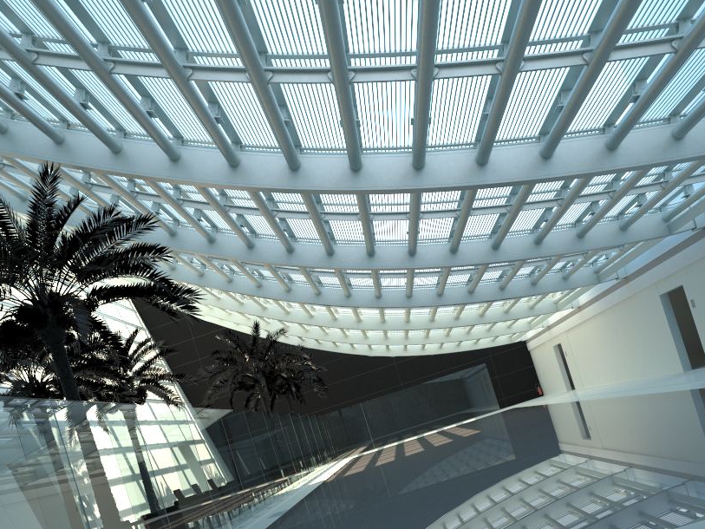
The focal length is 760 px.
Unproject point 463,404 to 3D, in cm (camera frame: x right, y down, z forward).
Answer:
(600, 744, 4032)

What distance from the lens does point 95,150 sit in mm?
12555

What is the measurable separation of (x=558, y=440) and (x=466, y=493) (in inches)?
158

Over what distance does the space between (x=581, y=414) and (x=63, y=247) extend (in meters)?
12.3

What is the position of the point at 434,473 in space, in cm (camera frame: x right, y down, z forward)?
(158, 391, 1399)

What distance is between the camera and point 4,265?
12.5 meters

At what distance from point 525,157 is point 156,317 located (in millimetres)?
34828

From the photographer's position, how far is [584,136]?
40.0 feet

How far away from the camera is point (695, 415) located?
408 inches

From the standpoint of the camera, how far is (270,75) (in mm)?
9410

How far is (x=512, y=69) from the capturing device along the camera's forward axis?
9.04 m

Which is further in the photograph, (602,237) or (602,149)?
(602,237)

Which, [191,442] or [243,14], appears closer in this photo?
[243,14]

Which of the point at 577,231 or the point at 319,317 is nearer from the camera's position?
the point at 577,231

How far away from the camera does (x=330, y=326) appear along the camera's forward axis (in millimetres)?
30140

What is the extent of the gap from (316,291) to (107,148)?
38.7 ft

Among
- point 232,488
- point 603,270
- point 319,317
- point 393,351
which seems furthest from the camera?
point 393,351

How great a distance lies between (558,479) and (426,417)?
107ft

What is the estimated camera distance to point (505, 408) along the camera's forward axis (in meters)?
39.5

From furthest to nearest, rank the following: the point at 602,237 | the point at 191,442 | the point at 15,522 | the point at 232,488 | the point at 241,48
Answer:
the point at 602,237
the point at 232,488
the point at 191,442
the point at 241,48
the point at 15,522

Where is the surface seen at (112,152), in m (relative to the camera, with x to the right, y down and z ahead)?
(-3.81, -1.74, 12.54)

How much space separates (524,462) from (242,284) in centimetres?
1492

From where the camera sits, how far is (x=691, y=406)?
1180cm
